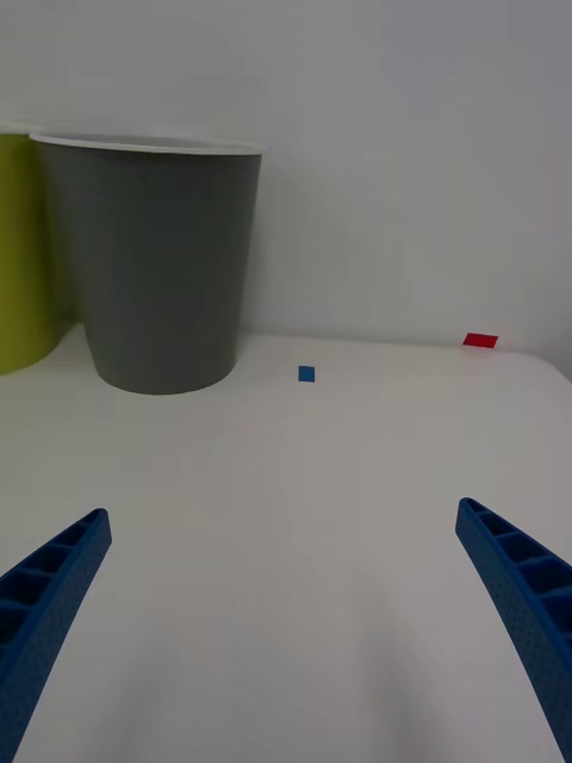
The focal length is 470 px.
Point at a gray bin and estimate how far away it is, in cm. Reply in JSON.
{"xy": [155, 258], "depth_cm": 39.6}
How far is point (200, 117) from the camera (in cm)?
50.6
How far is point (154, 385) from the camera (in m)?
0.471
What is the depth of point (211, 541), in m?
0.320
